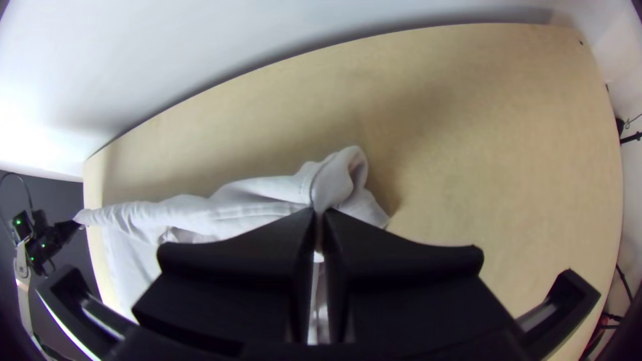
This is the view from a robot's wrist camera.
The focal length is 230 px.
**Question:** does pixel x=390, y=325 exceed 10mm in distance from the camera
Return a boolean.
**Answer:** True

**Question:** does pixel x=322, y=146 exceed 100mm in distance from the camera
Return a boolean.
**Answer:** True

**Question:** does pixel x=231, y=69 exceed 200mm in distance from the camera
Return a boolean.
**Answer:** True

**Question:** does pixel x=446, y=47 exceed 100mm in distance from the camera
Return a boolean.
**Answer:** True

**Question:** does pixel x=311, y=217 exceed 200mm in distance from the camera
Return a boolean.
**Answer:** False

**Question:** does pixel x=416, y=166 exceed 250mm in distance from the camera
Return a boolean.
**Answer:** False

